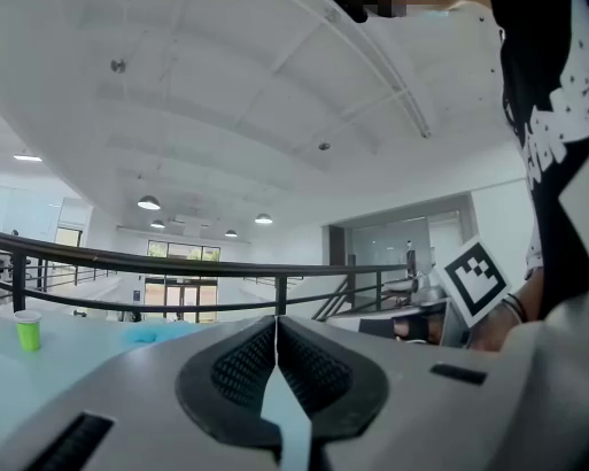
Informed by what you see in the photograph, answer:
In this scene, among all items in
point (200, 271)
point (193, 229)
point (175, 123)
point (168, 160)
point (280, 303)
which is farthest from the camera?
point (193, 229)

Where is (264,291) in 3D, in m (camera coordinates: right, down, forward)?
(-1.218, 2.333, 6.979)

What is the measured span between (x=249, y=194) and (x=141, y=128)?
4088mm

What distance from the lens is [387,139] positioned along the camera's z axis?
348.4 cm

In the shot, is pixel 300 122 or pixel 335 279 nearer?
pixel 300 122

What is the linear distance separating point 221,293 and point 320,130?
7813 mm

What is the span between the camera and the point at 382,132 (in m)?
3.286

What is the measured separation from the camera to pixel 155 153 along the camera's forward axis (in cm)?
332.7

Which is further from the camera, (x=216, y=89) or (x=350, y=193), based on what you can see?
(x=350, y=193)

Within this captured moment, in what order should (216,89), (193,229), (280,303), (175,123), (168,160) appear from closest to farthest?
(280,303) < (216,89) < (175,123) < (168,160) < (193,229)

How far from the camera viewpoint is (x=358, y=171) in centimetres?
430.5

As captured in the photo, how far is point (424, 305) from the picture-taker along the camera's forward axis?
0.482 ft

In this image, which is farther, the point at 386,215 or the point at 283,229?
the point at 283,229

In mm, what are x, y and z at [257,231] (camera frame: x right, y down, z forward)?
(-1731, -189, 8068)

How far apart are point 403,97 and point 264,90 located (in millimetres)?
2278

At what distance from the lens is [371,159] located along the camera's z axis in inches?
157.45

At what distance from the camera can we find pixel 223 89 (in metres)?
2.286

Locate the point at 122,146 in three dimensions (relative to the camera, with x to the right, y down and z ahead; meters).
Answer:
(-4.113, -2.191, 2.753)

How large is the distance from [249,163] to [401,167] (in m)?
3.830

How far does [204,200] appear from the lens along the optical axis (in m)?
6.029

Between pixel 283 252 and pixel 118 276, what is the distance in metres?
6.973

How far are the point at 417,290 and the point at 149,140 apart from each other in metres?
5.167

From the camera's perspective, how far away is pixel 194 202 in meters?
6.043
